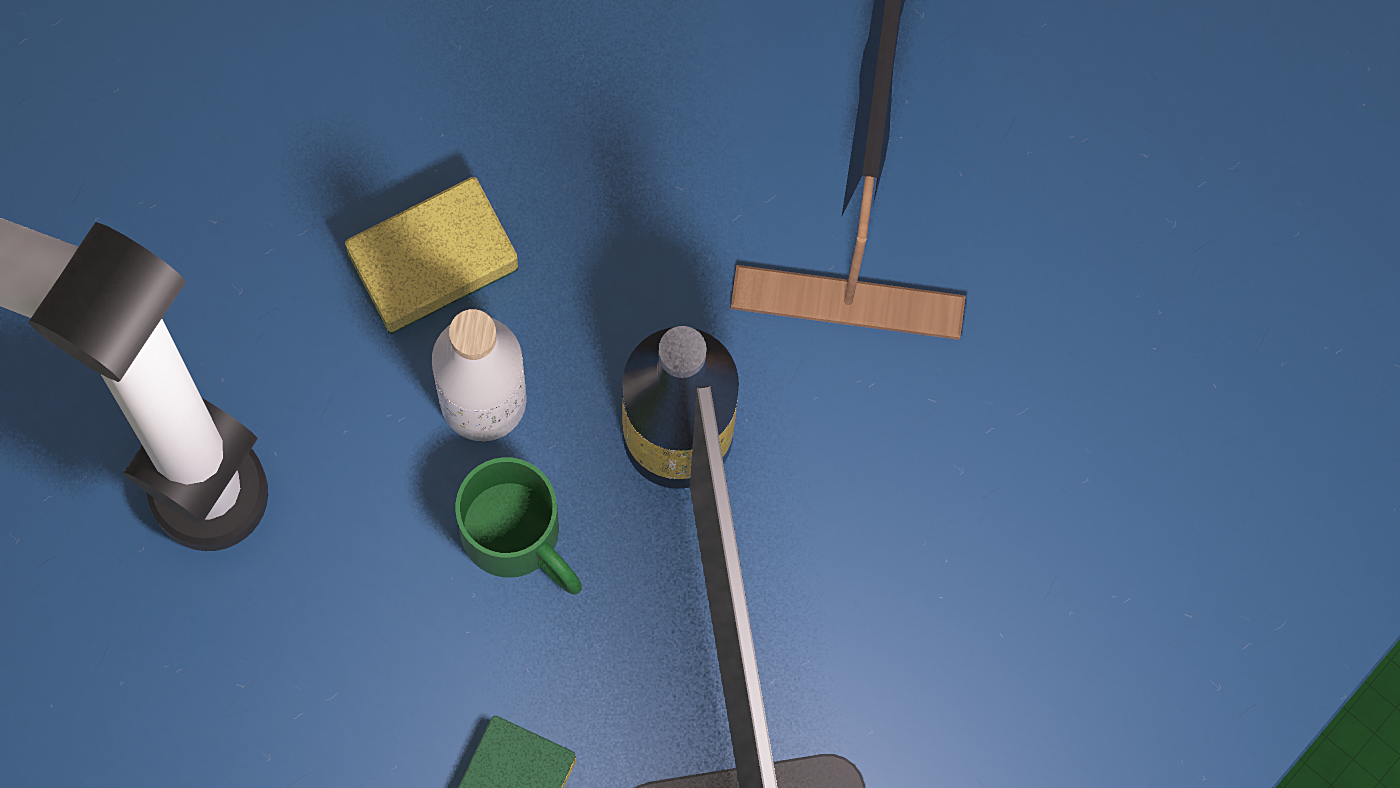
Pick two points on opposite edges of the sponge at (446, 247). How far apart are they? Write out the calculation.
True size ~ 10.2 cm
Endpoints: (366, 288), (499, 221)
Apparent size = sqrt((499 - 366)**2 + (288 - 221)**2) = 149 px
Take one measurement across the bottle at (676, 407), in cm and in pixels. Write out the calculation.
True size ~ 7.4 cm
Endpoints: (623, 407), (736, 407)
Apparent size = 736 - 623 = 113 px
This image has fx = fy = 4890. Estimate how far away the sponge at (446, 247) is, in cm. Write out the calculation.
Depth = focal length * true size / apparent size = 4890 * 10.2 / 149 = 334.8 cm
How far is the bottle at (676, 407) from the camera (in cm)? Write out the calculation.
Depth = focal length * true size / apparent size = 4890 * 7.4 / 113 = 320.2 cm
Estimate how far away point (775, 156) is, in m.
3.41
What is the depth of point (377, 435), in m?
3.37
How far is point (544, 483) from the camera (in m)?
3.29
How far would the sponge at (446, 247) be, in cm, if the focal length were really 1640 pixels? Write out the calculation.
Depth = focal length * true size / apparent size = 1640 * 10.2 / 149 = 112.3 cm
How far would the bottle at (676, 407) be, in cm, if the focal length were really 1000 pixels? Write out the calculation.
Depth = focal length * true size / apparent size = 1000 * 7.4 / 113 = 65.5 cm
